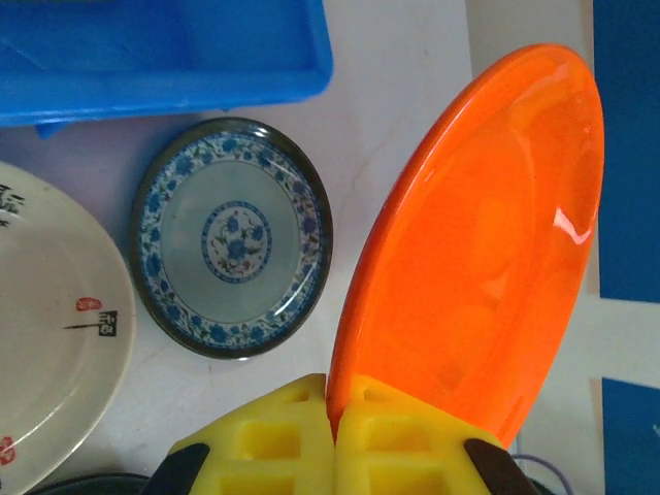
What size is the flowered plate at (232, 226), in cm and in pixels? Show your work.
True size ≈ 14.6 cm
Edges: (231, 119), (231, 357)
Size in pixels = 357 − 119 = 238 px
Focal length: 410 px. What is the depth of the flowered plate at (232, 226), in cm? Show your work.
Depth = focal length × true size ÷ size in pixels = 410 × 14.6 ÷ 238 = 25.2 cm
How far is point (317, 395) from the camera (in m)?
0.081
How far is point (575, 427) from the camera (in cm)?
64.1
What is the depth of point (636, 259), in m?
0.518
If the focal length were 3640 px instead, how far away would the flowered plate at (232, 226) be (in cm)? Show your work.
Depth = focal length × true size ÷ size in pixels = 3640 × 14.6 ÷ 238 = 223.3 cm
